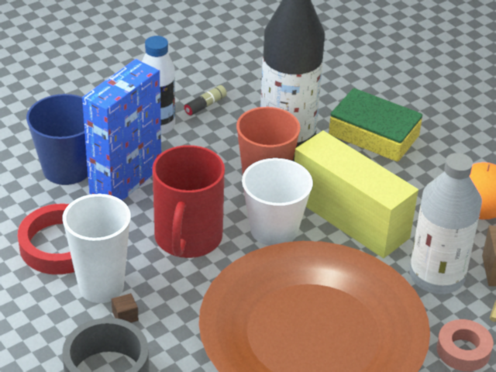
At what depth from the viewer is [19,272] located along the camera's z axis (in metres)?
1.46

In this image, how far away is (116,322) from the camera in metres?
1.34

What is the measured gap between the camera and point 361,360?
1.36 m

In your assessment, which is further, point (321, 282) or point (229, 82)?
point (229, 82)

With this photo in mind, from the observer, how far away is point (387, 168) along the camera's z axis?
1618 mm

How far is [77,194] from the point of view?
1.56m

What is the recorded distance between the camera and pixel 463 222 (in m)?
1.38

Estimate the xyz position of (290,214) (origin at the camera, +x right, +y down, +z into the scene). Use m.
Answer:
(0.050, 0.034, 1.458)

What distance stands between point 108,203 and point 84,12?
561 millimetres

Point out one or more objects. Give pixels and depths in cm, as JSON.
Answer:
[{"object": "plate", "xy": [312, 313], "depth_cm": 141.5}, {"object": "bottle", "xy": [446, 228], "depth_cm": 138.0}]

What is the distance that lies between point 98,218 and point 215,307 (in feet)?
0.56

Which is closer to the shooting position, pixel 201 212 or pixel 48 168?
pixel 201 212

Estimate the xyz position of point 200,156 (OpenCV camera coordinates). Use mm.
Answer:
(-58, -35, 1479)

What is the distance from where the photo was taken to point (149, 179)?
62.46 inches

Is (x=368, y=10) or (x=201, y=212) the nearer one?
(x=201, y=212)

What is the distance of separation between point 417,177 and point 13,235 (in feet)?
1.73

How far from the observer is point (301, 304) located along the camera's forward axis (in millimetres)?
1426

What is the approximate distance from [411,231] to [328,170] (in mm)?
131
